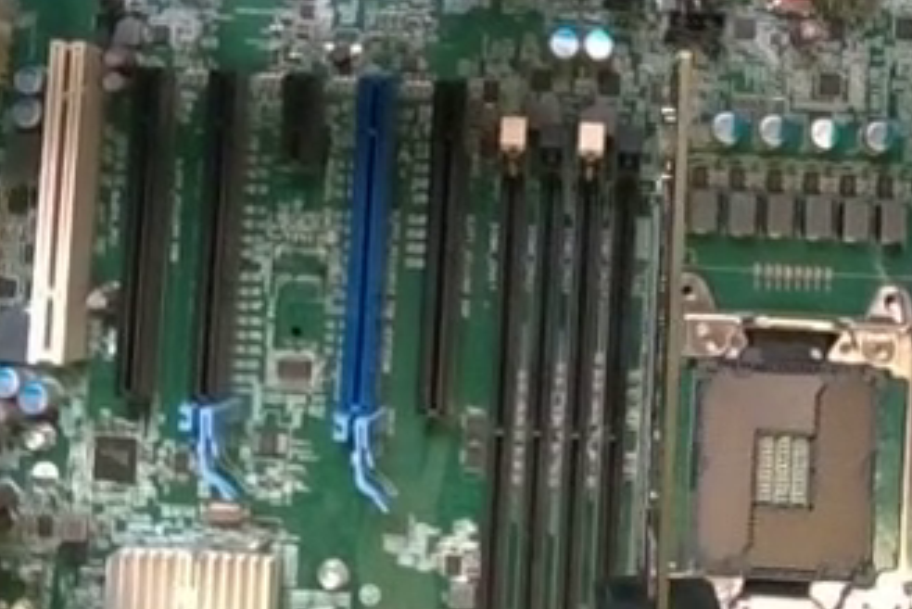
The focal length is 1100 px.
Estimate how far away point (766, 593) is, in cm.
29.7
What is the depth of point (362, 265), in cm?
29.5
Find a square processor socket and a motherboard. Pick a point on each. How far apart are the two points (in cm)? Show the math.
Square processor socket: pixel (782, 443), depth ~ 30.0 cm
Motherboard: pixel (432, 285), depth ~ 29.4 cm
Gap in the image plane ~ 10.5 cm
Depth gap = 30.0 - 29.4 = 0.6 cm
Straight-line distance = sqrt(gap in the image plane**2 + depth gap**2) = sqrt(10.5**2 + 0.6**2) = 10.5 cm
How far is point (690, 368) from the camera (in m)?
0.30
